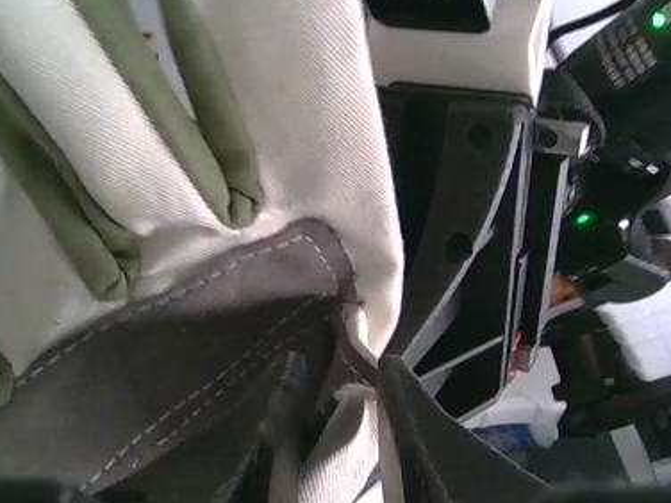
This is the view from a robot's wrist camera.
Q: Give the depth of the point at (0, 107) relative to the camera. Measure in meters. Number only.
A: 0.132
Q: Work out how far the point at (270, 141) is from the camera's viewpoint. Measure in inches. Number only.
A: 5.7
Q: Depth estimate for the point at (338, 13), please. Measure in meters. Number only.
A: 0.123
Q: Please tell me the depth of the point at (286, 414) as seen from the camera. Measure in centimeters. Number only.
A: 11.4
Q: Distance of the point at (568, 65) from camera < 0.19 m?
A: Nope
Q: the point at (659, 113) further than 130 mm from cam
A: Yep
